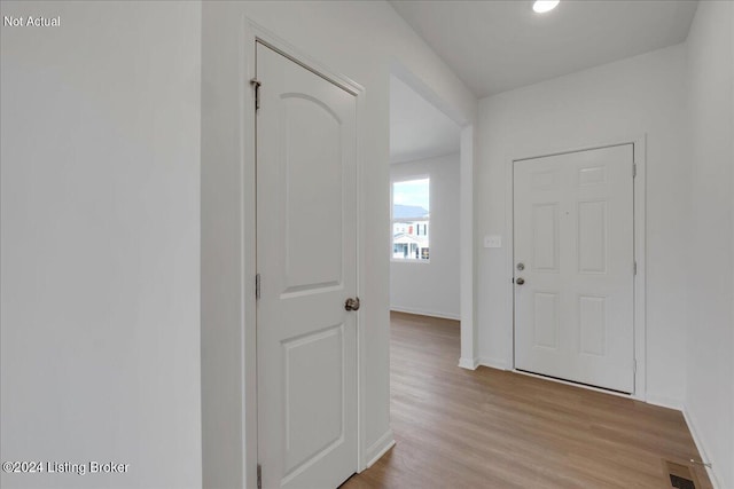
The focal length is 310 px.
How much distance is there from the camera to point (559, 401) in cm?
251

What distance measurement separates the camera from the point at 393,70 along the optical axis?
2162mm

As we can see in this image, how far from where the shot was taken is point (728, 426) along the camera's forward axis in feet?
4.76

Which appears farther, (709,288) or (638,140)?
(638,140)

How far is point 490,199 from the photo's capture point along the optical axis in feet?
10.7

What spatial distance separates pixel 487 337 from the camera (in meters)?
3.25

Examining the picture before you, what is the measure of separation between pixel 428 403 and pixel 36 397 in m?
2.30

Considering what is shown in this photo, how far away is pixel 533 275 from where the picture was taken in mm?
3016

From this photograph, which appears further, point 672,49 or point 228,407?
point 672,49

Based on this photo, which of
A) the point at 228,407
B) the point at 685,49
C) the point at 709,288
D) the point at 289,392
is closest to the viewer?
the point at 228,407

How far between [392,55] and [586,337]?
2.79 meters

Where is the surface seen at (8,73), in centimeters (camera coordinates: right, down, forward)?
(-91, -43, 80)

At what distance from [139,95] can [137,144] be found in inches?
6.3

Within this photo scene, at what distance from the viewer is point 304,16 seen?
142 cm

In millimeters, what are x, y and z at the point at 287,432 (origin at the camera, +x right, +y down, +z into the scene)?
(-342, 808, 1352)

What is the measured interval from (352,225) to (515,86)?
2.49 meters

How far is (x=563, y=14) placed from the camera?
2096 millimetres

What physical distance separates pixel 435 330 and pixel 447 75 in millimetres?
3386

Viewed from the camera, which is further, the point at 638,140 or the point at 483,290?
the point at 483,290

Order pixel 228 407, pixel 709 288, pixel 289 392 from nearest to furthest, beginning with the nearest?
pixel 228 407
pixel 289 392
pixel 709 288

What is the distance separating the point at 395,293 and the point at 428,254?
1.02m

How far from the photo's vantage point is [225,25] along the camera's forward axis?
1117mm

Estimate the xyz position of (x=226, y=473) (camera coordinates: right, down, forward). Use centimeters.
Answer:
(-49, 80, 110)
